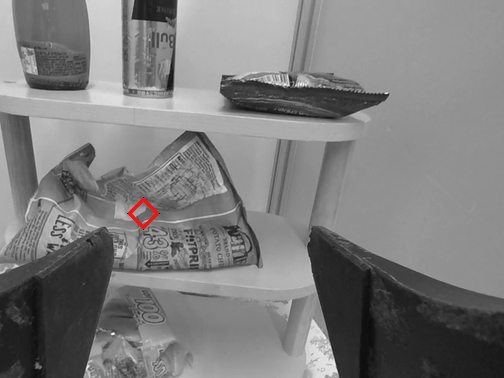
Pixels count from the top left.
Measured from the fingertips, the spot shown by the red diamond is 239 mm away.
